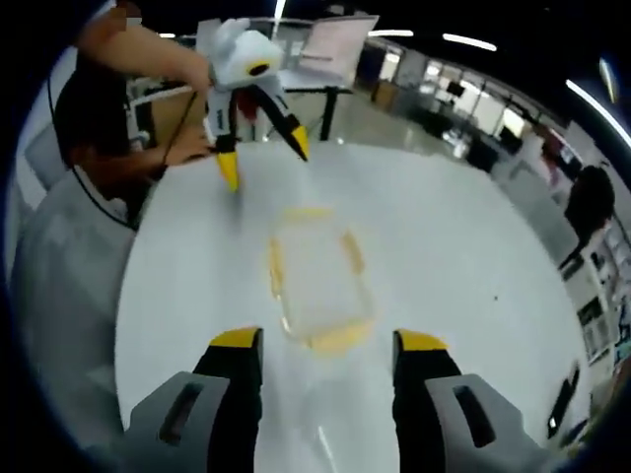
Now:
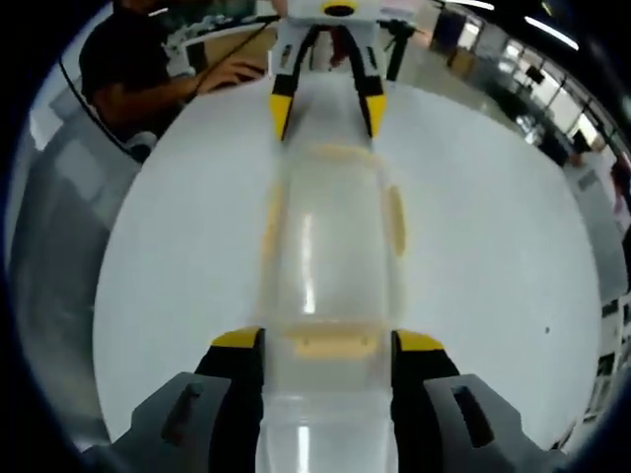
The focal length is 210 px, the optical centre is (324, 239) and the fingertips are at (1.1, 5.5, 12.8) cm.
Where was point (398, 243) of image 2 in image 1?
[360, 271]
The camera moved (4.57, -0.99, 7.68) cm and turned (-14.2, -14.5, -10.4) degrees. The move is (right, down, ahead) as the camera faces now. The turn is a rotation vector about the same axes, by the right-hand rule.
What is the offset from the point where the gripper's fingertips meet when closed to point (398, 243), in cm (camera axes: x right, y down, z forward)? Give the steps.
Same point in image 1: (360, 271)
Lens distortion: too large to triangulate
Depth: about 17.4 cm
Right of the camera: about 6.4 cm
Down from the camera: about 0.4 cm
From the fingertips = (right, down, depth) - fingertips = (6.4, 0.4, 17.4) - (1.1, 5.5, 12.8) = (5.3, -5.1, 4.6) cm
If I closed now, would that point be between the fingertips? no
